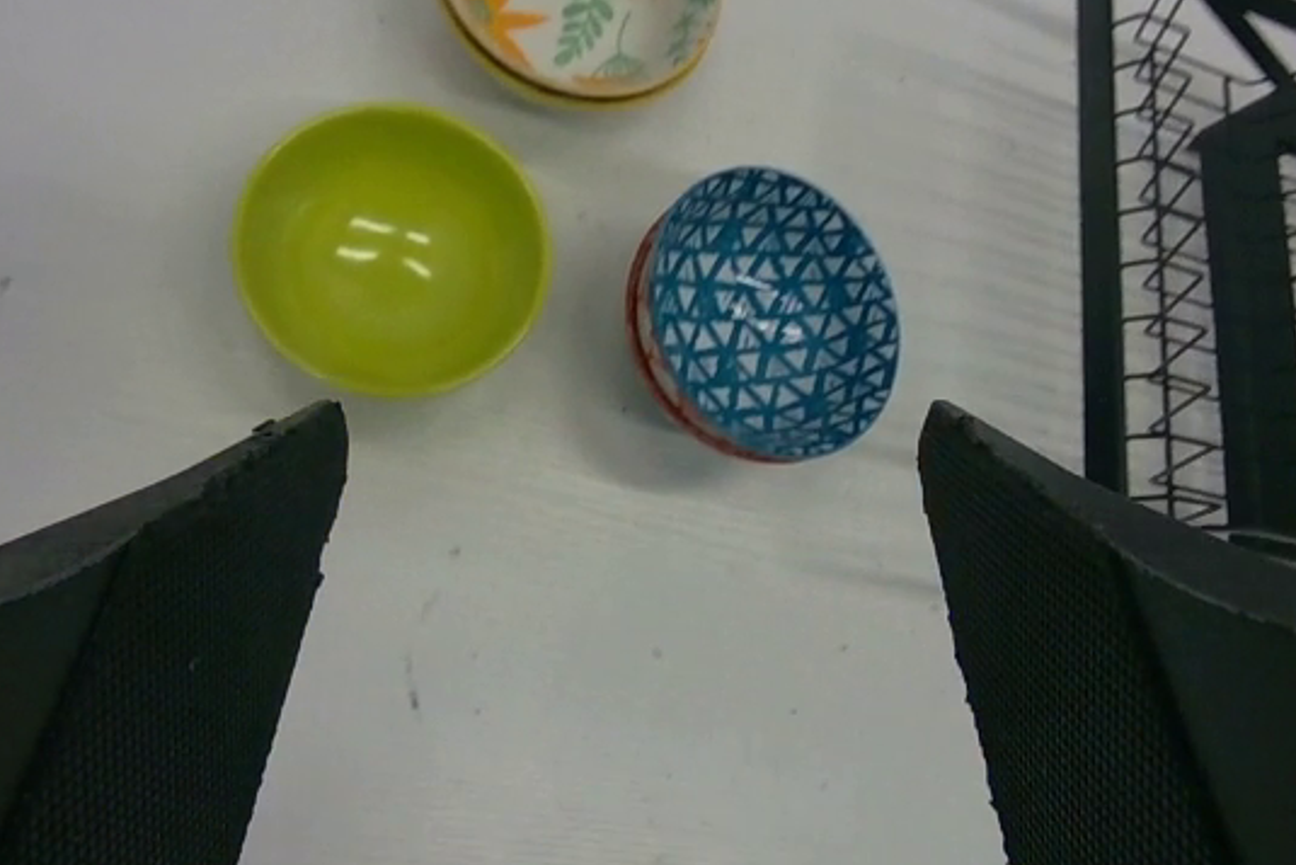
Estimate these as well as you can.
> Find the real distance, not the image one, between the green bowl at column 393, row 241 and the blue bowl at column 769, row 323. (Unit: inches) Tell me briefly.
The distance is about 6.4 inches.
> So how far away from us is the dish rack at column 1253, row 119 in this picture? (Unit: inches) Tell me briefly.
That's 20.5 inches.
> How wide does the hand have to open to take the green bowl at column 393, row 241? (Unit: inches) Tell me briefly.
Somewhere near 4.3 inches.
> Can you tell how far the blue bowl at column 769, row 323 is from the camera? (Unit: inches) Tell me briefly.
About 16.5 inches from the camera.
